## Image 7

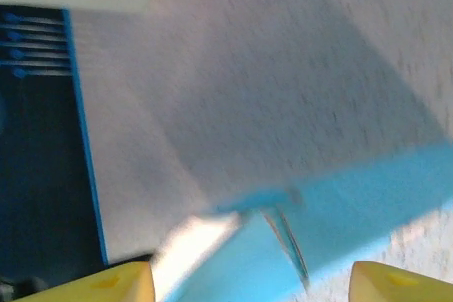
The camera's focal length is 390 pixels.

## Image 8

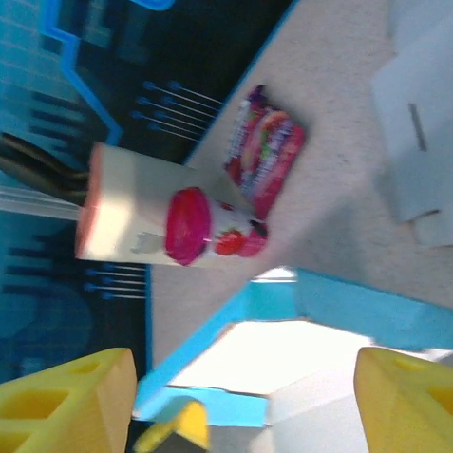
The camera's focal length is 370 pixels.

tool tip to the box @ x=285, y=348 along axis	155 millimetres
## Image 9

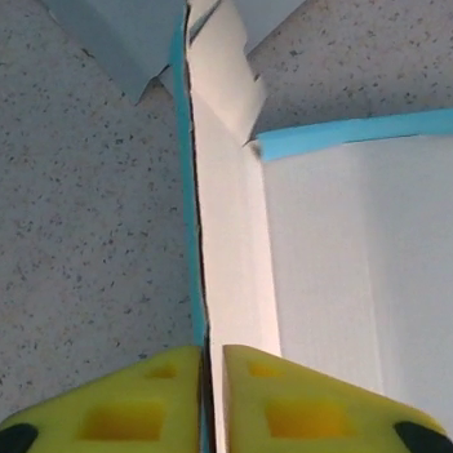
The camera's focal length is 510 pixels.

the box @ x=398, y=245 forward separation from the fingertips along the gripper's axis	154 millimetres
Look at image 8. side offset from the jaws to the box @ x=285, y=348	Right: 35 millimetres
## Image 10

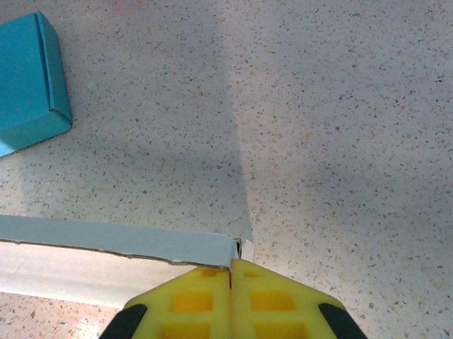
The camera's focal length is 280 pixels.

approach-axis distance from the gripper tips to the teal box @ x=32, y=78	211 millimetres
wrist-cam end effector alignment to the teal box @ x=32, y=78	Left: 193 millimetres, then up: 37 millimetres
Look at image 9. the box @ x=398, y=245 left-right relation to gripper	Right
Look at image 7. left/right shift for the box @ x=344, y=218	Right: 33 millimetres
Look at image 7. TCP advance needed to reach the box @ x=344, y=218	41 millimetres
